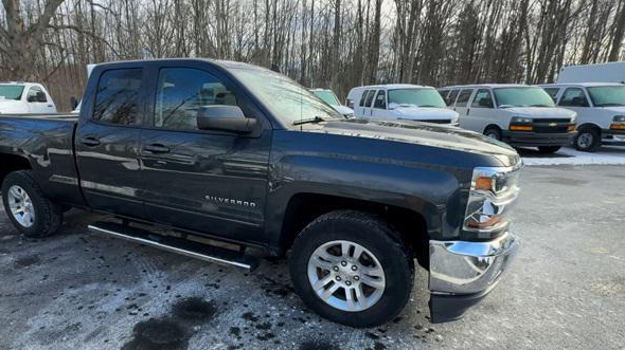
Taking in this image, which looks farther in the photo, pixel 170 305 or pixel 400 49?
pixel 400 49

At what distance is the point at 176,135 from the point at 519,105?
10807 millimetres

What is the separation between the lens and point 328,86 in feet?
88.2

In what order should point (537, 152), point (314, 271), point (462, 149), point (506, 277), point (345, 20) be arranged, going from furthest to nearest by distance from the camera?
point (345, 20) → point (537, 152) → point (506, 277) → point (314, 271) → point (462, 149)

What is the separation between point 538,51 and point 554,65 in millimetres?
1736

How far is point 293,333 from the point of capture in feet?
8.58

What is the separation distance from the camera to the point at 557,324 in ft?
9.03

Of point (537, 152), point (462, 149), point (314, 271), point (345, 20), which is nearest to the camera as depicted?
point (462, 149)

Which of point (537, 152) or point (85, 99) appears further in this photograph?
point (537, 152)

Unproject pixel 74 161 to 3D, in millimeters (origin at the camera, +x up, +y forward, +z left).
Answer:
(137, 3723, 2357)

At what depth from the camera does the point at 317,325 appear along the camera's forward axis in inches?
107

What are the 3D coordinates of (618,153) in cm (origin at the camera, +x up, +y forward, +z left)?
(69, 1187, -997)

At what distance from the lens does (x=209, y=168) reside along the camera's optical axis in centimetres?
293

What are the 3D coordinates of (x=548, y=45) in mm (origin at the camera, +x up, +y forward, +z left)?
(9470, 26773, -17280)

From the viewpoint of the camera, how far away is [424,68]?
27.3m

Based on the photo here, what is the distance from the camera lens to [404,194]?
7.69 feet

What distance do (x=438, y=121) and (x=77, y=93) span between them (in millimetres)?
26639

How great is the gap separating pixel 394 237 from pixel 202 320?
154cm

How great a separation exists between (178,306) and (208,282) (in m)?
0.39

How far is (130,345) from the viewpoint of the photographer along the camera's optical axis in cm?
246

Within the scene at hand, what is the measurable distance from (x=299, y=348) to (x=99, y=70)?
321 cm

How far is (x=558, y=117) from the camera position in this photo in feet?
33.7

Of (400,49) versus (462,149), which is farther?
(400,49)
